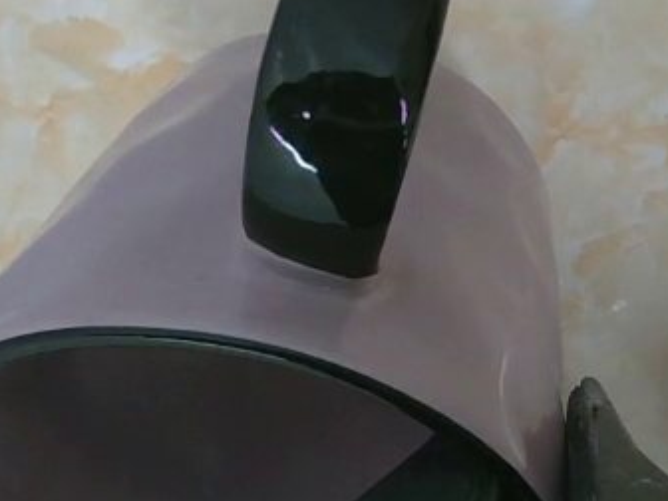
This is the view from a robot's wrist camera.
Depth to the spot at (392, 281), please. In cm, please. No need to be exact. Number only.
=> 10
Ranking the spot at (342, 227) and the spot at (601, 338) by distance from the camera, which comes out farther?
=> spot at (601, 338)
How much farther into the scene does the spot at (627, 235) lie than the spot at (138, 171) in cm? No need to be exact. Number only.
=> 7
From this vantage point, how far off is the spot at (436, 167) in cm? No need to be exact. Number only.
=> 12
If you measured straight from the spot at (505, 62) to the spot at (392, 281) with a ruler, what would you get in cm? No need to be exact. Number only.
=> 11
How much is the distance from the spot at (627, 235) to the spot at (138, 171) in cm? No need to be exact. Number only.
=> 12
